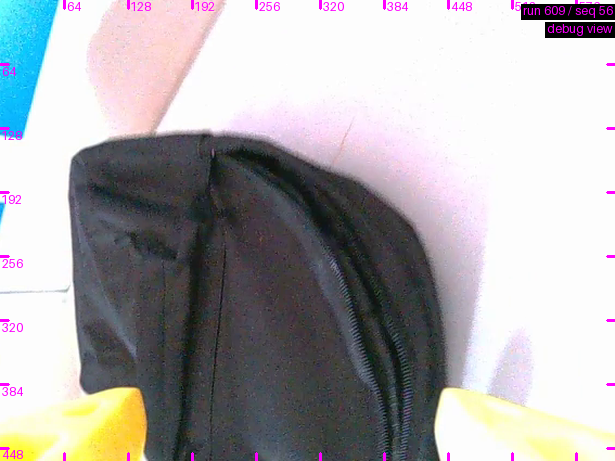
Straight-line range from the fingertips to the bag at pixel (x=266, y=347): 185 mm.
